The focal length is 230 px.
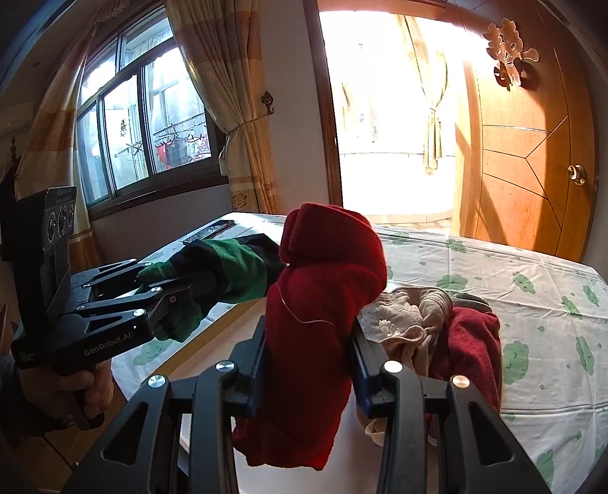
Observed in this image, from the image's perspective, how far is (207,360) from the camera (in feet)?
0.788

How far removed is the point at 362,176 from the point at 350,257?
8.580ft

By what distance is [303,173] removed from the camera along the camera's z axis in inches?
43.73

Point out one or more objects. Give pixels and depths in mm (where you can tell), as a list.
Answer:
- table (551, 312)
- deep red roll (319, 327): 96 mm
- cream garment (403, 323): 183 mm

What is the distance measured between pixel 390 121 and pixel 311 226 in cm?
274.8

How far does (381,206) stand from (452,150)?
117.4cm

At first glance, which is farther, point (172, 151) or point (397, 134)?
point (397, 134)

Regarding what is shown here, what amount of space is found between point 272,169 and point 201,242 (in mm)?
1028

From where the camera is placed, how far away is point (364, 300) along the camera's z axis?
113 mm

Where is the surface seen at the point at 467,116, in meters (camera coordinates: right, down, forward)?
(0.856, -0.774, 0.834)

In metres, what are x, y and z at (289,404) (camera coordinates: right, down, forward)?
(-0.007, 0.062, 0.088)

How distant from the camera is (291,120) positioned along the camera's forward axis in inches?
38.59

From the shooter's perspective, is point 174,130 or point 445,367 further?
point 174,130

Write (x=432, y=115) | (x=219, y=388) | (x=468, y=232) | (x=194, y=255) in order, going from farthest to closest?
(x=432, y=115)
(x=468, y=232)
(x=194, y=255)
(x=219, y=388)

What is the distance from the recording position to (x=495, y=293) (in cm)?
26.9

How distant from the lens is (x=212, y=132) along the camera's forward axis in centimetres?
103.8

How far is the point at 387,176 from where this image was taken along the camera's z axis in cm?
244.2

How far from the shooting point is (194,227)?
1.250 metres
